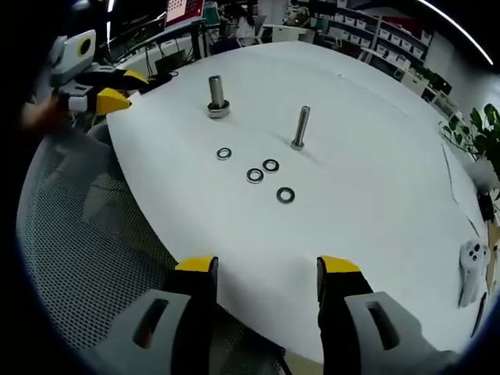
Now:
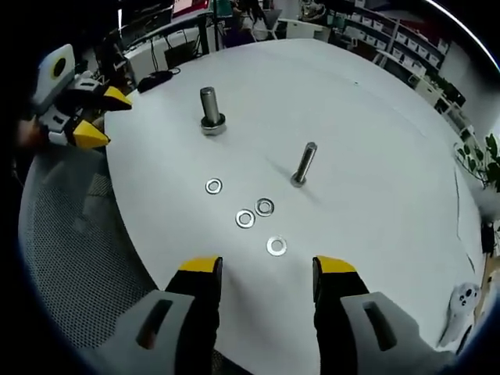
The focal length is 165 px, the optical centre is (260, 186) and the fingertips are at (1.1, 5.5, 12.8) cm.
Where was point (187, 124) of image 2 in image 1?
[193, 111]
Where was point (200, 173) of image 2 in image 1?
[209, 145]
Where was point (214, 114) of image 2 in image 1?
[219, 99]
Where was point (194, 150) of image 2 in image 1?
[202, 129]
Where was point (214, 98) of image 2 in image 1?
[220, 85]
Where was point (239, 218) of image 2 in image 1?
[249, 176]
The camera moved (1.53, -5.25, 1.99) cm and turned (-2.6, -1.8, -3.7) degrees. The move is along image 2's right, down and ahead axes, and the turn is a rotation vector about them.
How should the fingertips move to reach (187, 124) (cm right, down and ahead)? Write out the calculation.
Match in image 1: (193, 111)
Lens distortion: too large to triangulate
Depth by eye ≈ 23.3 cm
Right of the camera ≈ -11.8 cm
Down from the camera ≈ -9.9 cm
Offset = (right, down, depth) - fingertips = (-11.8, -9.9, 23.3) - (1.1, 5.5, 12.8) = (-12.9, -15.4, 10.5) cm
Is that point where the fingertips would close? no
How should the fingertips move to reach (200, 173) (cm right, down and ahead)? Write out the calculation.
Match in image 1: (209, 145)
Lens distortion: small
Corrected for the turn = (209, 145) rotated by (2.6, 1.8, 3.7) degrees = (217, 134)
Disparity in y = 134 - 173 = -39 px
Pixels from centre = 134 - 186 = -52 px
Depth = (focal length × move down - pixels from centre × move ahead) / disparity = (165 × (-5.25) - (-52) × 1.99) / (-39) = (-866.25 - (-103.48)) / (-39) = -762.77 / (-39) = 19.6 cm
Right of the camera ≈ -7.5 cm
Down from the camera ≈ -1.6 cm
Offset = (right, down, depth) - fingertips = (-7.5, -1.6, 19.6) - (1.1, 5.5, 12.8) = (-8.6, -7.1, 6.8) cm
Is that point where the fingertips would close? no
